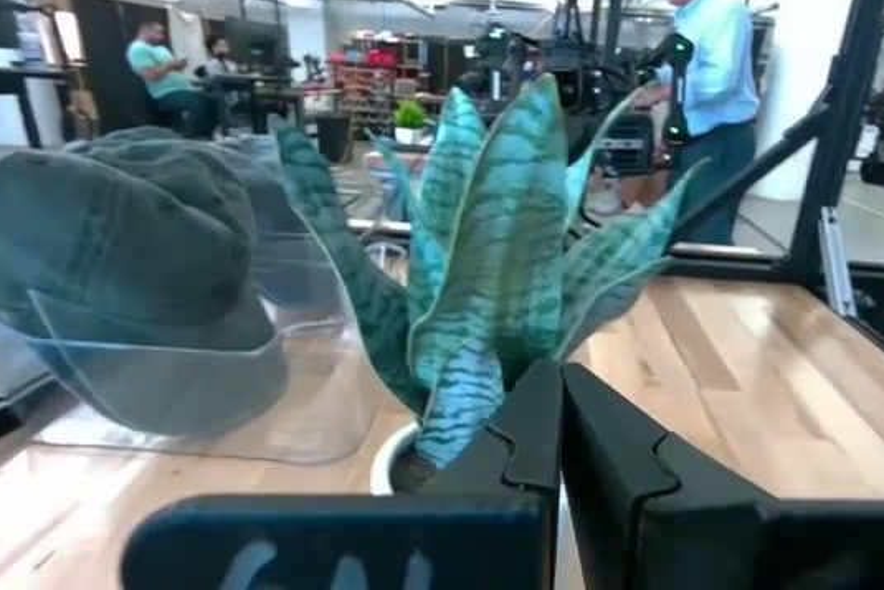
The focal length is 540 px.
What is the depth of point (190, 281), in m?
0.36
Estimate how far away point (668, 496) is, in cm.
5.8
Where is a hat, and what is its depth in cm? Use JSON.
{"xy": [121, 218], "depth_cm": 32.9}
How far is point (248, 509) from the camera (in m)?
0.03
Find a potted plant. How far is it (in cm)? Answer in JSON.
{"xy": [499, 202], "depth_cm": 14.9}
